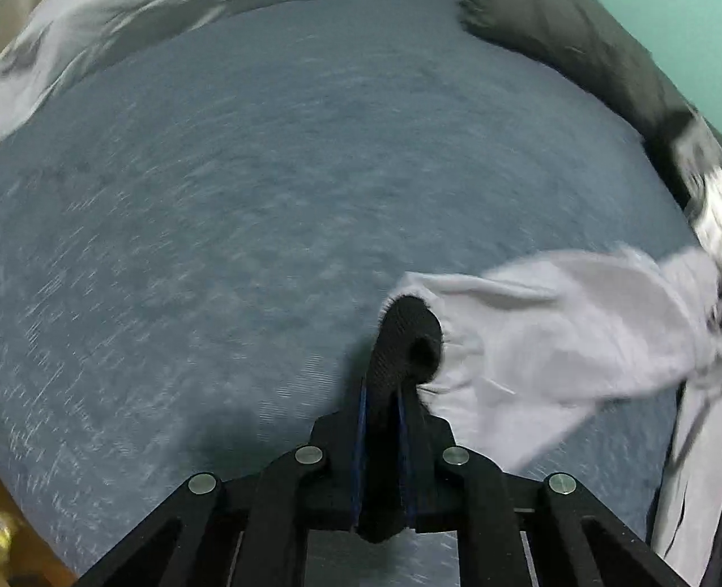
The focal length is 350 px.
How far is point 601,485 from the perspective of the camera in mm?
222

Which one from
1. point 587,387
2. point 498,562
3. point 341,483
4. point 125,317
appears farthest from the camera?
point 587,387

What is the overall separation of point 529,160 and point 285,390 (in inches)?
15.79

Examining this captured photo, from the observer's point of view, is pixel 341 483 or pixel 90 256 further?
pixel 90 256

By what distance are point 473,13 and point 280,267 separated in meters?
0.775

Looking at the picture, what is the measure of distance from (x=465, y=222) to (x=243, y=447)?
260 mm

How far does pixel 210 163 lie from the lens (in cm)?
26.4

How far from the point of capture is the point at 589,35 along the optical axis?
1.613ft

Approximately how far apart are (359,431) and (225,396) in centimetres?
13.2

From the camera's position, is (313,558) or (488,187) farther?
(488,187)

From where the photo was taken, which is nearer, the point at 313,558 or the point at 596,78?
the point at 313,558

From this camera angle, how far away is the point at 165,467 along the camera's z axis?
0.165 metres

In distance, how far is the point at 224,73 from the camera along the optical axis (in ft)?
1.065

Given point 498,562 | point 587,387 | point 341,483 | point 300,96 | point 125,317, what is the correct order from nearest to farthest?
point 498,562, point 341,483, point 125,317, point 587,387, point 300,96

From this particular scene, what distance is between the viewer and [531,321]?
23.4cm

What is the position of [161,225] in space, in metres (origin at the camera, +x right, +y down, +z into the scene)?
(-0.150, -0.051, 0.228)

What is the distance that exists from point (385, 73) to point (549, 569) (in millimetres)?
499

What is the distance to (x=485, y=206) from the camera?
12.92 inches

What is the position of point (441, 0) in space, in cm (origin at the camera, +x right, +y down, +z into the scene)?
(19.8, -77.4, 66.5)

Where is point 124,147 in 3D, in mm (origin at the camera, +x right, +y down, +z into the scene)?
(-219, -133, 247)

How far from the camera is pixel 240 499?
67 mm

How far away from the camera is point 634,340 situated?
250 millimetres

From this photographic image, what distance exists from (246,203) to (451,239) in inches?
6.85
